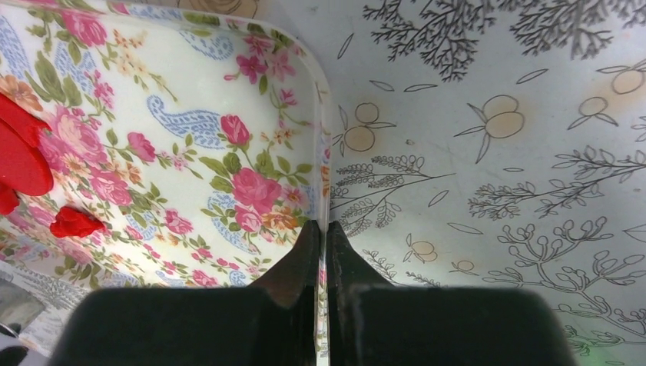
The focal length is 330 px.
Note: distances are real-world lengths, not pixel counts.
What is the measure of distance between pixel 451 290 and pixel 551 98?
0.088 metres

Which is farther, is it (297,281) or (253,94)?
(253,94)

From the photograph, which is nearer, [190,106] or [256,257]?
[190,106]

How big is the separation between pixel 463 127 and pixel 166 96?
112 millimetres

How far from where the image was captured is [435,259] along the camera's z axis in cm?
14.9

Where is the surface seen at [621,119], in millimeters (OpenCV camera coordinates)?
(85, -18, 93)

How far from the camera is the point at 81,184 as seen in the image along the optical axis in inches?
7.60

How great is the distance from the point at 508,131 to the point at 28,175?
0.840 feet

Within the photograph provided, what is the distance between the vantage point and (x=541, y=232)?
124mm

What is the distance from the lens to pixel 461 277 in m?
0.152

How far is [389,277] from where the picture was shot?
0.546ft

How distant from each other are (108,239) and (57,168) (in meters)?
0.059

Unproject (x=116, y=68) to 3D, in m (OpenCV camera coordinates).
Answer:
(-0.082, -0.046, 0.132)

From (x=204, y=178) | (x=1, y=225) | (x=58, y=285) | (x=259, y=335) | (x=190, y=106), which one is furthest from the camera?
(x=58, y=285)

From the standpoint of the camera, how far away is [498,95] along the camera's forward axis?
0.099 meters

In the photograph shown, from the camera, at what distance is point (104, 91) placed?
0.141m

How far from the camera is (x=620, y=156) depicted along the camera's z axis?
0.099 meters

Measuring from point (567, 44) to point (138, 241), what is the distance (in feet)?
0.774

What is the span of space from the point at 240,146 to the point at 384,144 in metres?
0.058

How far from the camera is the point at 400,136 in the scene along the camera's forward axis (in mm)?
117

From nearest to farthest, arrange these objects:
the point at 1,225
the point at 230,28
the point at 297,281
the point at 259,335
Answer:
1. the point at 259,335
2. the point at 297,281
3. the point at 230,28
4. the point at 1,225

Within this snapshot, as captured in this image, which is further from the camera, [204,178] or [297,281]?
[204,178]

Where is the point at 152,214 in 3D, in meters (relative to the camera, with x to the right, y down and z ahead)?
(-0.097, 0.018, 0.189)
